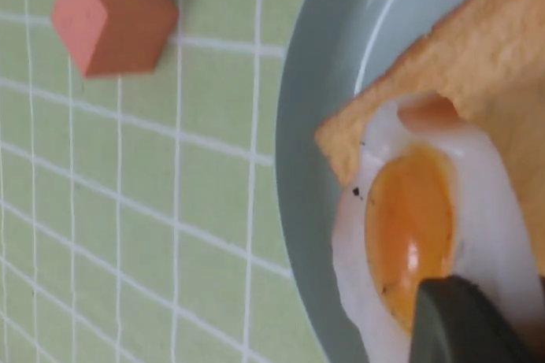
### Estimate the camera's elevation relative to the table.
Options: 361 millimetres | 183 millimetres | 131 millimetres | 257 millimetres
183 millimetres

